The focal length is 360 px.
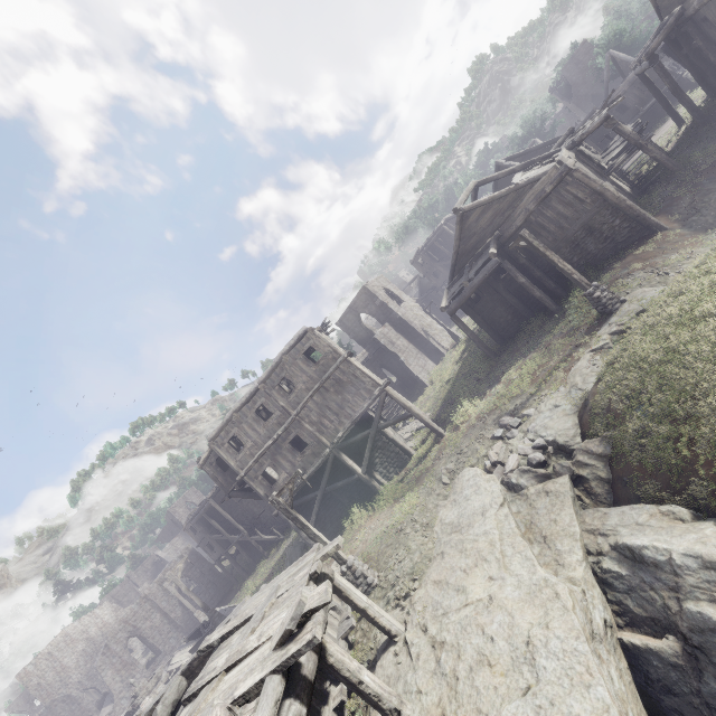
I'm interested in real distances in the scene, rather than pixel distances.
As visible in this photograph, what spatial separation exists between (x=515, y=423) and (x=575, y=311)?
7323mm

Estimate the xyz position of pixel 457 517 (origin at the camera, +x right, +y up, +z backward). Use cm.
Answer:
(343, -553, -1241)

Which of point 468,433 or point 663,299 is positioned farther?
point 468,433

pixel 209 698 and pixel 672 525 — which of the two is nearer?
pixel 209 698

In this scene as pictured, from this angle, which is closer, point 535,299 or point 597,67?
point 535,299

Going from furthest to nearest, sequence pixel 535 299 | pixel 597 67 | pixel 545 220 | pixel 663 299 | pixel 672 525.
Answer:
pixel 597 67 → pixel 535 299 → pixel 545 220 → pixel 663 299 → pixel 672 525

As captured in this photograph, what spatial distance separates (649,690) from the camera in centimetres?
634

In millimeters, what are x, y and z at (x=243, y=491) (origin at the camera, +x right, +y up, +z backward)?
(-7357, -8577, -22969)

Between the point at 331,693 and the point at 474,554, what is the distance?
16.2 feet

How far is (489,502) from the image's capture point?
11258 mm

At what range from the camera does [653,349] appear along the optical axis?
9.55m

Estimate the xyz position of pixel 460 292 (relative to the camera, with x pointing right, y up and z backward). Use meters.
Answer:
(6.84, 4.38, -23.94)

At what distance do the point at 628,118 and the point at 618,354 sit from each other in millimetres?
38465

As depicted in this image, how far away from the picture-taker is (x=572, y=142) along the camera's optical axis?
68.7 feet

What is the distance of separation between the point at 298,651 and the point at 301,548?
22009 mm

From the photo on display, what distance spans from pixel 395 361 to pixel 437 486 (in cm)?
2413

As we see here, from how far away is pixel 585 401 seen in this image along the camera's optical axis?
39.3 feet

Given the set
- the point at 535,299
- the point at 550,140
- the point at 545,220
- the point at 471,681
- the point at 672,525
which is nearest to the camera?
the point at 471,681

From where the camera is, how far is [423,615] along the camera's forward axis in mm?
9219

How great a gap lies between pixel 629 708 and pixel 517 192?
20513mm

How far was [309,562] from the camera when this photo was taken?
28.5ft

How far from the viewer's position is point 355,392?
20.9 meters

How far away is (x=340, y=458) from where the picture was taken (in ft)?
67.3
